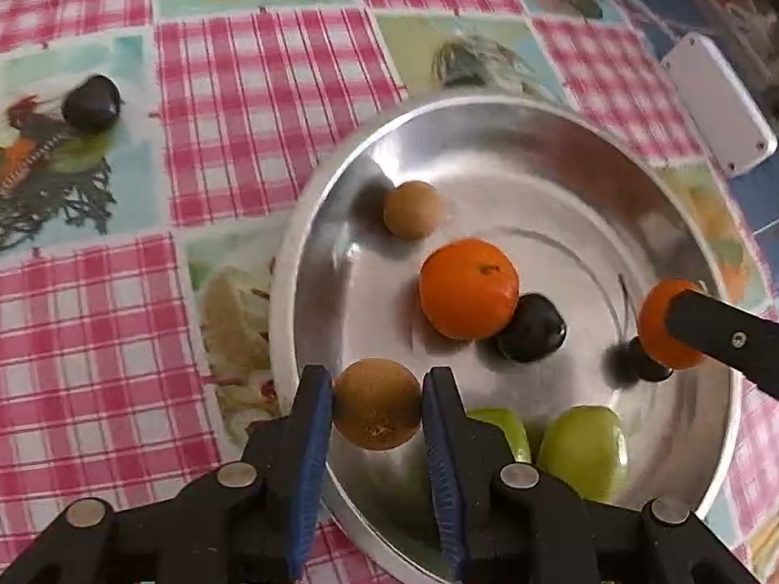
At a constant speed, which of the small brown fruit near [378, 393] or the orange fruit near [468, 286] would the camera reach later if heading straight for it?
1: the small brown fruit
2: the orange fruit
2

Which would a lidar pulse from the camera bounce back from later: the small brown fruit near [378, 393] or the orange fruit near [468, 286]?
1: the orange fruit
2: the small brown fruit
1

